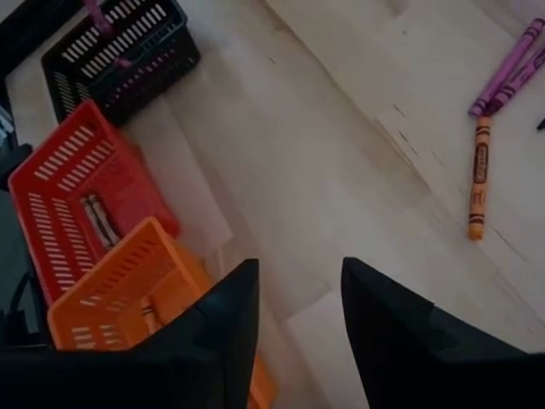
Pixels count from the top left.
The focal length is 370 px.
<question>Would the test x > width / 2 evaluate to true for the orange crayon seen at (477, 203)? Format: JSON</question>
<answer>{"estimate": "yes"}</answer>
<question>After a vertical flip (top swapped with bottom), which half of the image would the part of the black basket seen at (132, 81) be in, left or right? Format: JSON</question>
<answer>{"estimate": "left"}</answer>
